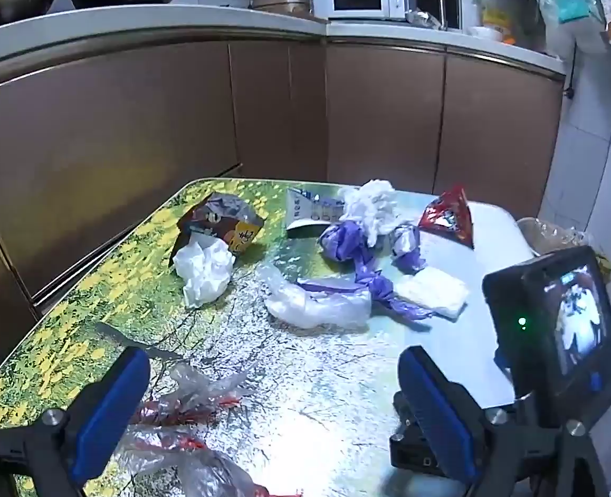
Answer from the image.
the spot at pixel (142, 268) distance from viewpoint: 14 in.
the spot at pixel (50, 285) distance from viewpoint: 15 in.
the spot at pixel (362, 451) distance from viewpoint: 7 in.
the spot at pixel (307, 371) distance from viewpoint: 10 in.
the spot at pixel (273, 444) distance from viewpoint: 8 in.
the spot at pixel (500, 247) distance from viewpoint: 15 in.
